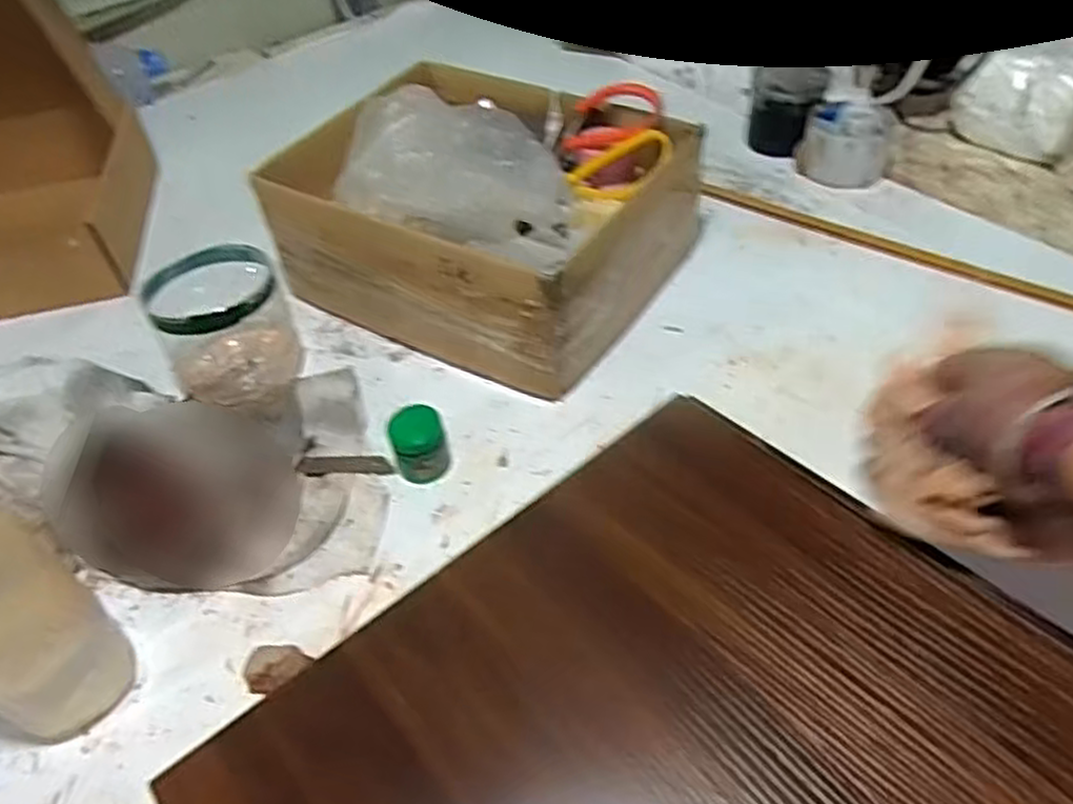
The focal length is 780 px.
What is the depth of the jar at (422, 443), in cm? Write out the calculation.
Edges: (408, 405), (431, 482)
Physical size ≈ 5.8 cm
Size in pixels = √((431 - 408)² + (482 - 405)²) = 80 px
Distance from the camera = focal length · physical size / size in pixels = 780 · 5.8 / 80 = 56.5 cm
